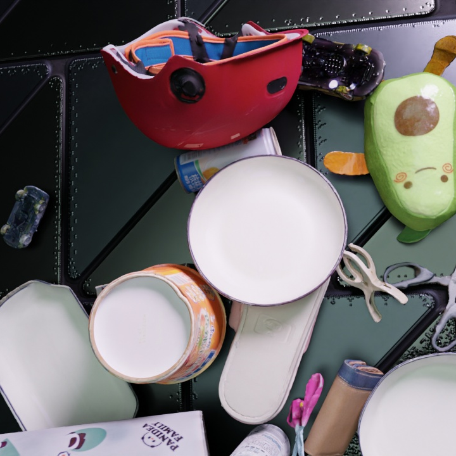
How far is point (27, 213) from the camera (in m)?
0.802
